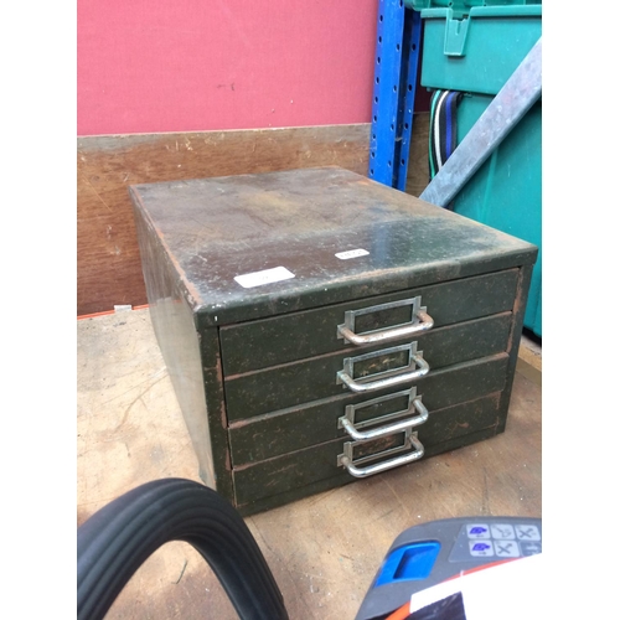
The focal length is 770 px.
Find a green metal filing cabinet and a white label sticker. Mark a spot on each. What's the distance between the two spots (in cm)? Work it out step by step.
Green metal filing cabinet: at (327, 327), depth ≈ 68.5 cm
White label sticker: at (263, 277), depth ≈ 68.3 cm
Offset in the image plane ≈ 7.3 cm
Depth offset = 68.5 − 68.3 = 0.2 cm
Straight-line distance = √(offset in the image plane² + depth offset²) = √(7.3² + 0.2²) = 7.3 cm
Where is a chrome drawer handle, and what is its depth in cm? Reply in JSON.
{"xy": [391, 331], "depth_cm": 69.9}
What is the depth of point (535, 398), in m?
0.918
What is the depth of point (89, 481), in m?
0.793
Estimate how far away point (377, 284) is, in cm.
68.1
